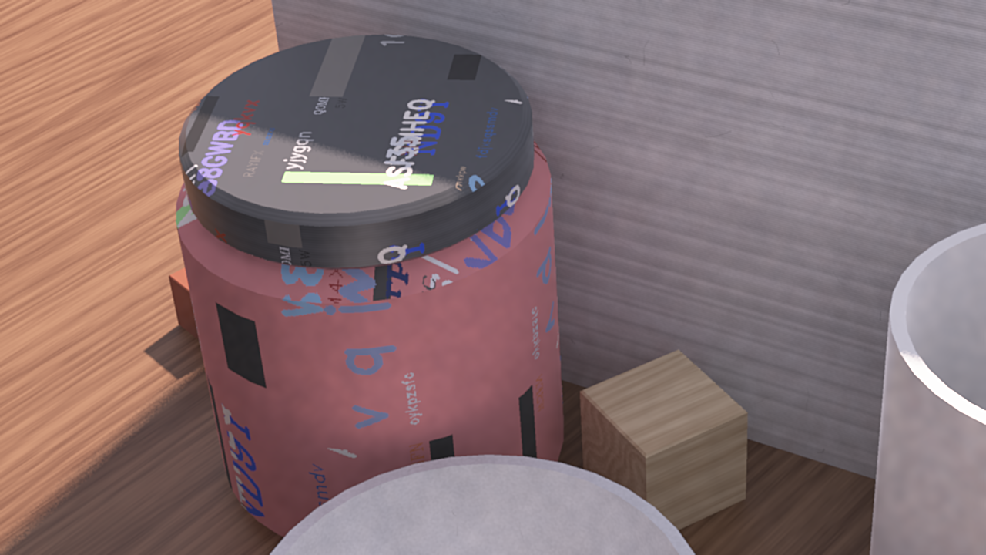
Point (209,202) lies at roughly 41.1 centimetres from the camera.
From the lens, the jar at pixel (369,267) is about 40.6 centimetres away.
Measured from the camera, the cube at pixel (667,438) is 44.3 centimetres away.
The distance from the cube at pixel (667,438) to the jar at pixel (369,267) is 8.8 centimetres.
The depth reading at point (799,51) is 41.1 centimetres.
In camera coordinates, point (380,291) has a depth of 40.5 centimetres.
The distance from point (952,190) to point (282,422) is 16.1 centimetres.
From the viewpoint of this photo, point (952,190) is 41.1 centimetres away.
